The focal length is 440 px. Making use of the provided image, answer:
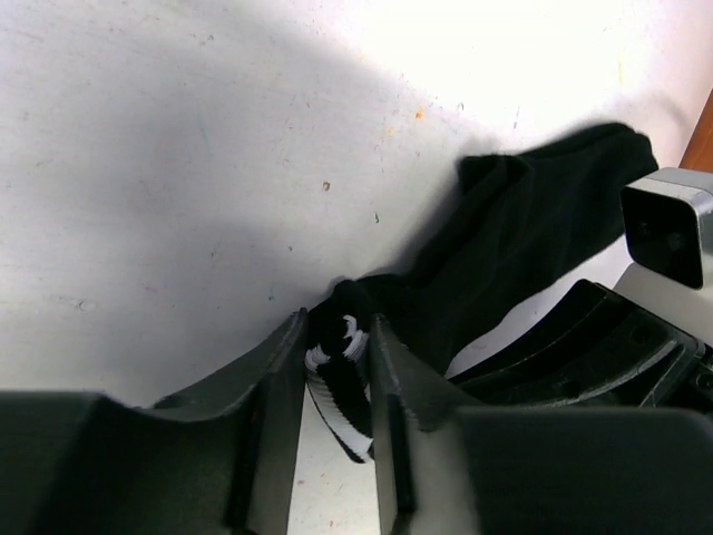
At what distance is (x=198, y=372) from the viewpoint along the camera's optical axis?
13.6 centimetres

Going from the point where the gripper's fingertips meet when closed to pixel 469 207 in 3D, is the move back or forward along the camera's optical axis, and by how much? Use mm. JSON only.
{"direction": "forward", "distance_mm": 26}

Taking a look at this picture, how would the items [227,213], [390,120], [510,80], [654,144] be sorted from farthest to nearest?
[654,144] > [510,80] > [390,120] > [227,213]

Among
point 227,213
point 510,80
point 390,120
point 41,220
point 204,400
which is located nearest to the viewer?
point 204,400

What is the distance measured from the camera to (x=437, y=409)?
7.2 cm

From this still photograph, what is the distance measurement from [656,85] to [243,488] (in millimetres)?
303

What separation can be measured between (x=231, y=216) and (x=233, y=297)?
2.5cm

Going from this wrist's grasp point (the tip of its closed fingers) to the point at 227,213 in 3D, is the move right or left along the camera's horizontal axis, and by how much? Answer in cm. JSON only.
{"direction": "left", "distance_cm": 3.0}

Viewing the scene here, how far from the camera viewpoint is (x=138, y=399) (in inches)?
4.99

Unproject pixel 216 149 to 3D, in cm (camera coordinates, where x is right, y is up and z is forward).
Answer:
(-3.6, 3.2, 11.5)

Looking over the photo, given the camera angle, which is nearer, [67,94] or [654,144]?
[67,94]

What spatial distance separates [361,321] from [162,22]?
100 millimetres

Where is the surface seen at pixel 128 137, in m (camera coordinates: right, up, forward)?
(-0.053, 0.031, 0.102)

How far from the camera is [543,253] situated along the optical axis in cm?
22.3

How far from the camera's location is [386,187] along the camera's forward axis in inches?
6.11

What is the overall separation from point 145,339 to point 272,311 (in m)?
0.039

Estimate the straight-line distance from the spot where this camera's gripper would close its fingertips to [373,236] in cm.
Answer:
3.4

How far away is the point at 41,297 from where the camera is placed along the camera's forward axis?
10.2 centimetres

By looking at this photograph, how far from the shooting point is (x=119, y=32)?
0.093m

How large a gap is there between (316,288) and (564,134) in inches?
5.85

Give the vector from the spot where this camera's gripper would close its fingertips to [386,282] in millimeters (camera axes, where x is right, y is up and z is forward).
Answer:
(18, 13, 16)

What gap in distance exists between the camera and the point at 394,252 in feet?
0.555

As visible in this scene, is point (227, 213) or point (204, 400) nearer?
point (204, 400)

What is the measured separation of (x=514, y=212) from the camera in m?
0.186

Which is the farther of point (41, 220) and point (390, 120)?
point (390, 120)

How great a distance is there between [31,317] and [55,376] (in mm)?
18

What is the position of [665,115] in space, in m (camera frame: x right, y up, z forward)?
(0.197, 0.098, 0.273)
